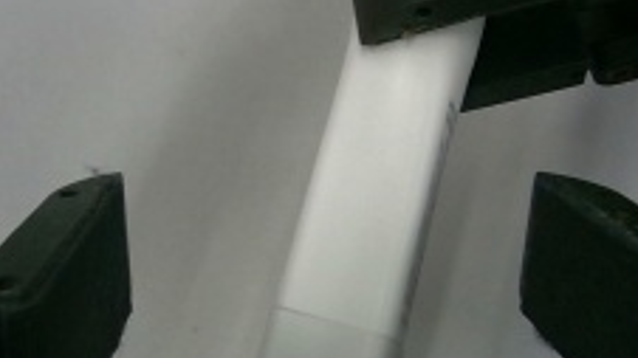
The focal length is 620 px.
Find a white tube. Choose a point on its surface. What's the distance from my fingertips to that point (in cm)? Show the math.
Where the fingertips would meet: pixel (328, 210), depth ≈ 11.4 cm
White tube: pixel (337, 328), depth ≈ 9.1 cm
Forward = object depth - fingertip depth = 9.1 - 11.4 = -2.3 cm
Right of the fingertips ≈ 0.0 cm
Down from the fingertips ≈ 1.6 cm
Total distance = sqrt(forward^2 + right^2 + down^2) = sqrt((-2.3)^2 + 0.0^2 + 1.6^2) = 2.8 cm
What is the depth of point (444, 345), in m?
0.183
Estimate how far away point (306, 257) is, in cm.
9.5
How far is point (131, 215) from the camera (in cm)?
19.1
